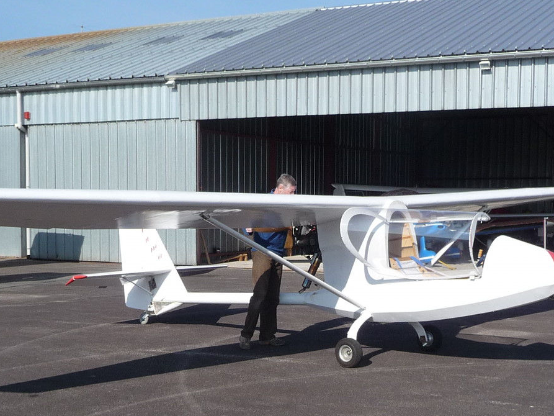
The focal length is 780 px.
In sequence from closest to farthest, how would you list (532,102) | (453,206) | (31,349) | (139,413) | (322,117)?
(139,413) → (31,349) → (453,206) → (532,102) → (322,117)

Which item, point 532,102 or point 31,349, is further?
point 532,102

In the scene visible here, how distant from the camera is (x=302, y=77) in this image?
54.8ft

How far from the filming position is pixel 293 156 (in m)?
22.1

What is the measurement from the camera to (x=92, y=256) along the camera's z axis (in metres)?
18.2

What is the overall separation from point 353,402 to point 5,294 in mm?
8143

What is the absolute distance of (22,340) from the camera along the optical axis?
26.6 ft

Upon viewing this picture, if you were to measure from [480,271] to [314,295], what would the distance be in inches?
64.9

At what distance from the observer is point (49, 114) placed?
61.8ft

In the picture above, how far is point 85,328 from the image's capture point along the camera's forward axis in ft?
29.2

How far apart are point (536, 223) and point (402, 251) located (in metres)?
15.9

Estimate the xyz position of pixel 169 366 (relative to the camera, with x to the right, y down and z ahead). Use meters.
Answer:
(-0.96, 1.41, 6.89)

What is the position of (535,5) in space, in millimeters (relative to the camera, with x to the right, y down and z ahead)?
(6625, -5193, 20255)

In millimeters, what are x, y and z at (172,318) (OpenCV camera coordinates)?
(-1300, 1371, 9560)

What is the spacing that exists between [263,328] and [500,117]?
2352 centimetres

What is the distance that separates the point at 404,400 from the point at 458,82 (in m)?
10.9

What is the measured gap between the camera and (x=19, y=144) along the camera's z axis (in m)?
19.1

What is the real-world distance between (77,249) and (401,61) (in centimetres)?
869

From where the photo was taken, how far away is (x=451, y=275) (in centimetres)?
665

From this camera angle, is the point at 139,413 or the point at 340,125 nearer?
the point at 139,413

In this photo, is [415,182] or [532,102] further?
[415,182]

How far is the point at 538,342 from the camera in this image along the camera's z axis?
315 inches

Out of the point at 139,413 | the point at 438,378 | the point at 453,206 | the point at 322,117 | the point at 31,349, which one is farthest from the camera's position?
the point at 322,117
